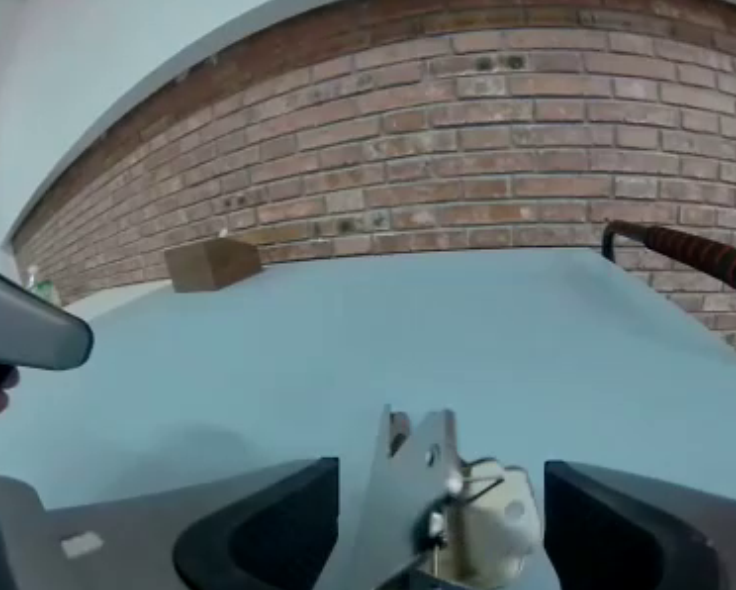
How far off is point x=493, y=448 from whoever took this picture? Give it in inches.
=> 5.9
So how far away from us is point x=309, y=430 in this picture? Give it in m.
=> 0.203
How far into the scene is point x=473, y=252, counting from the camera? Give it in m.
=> 0.661
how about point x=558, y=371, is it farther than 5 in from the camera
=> yep
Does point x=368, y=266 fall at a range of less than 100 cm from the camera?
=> yep
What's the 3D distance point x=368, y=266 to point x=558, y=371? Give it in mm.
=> 515
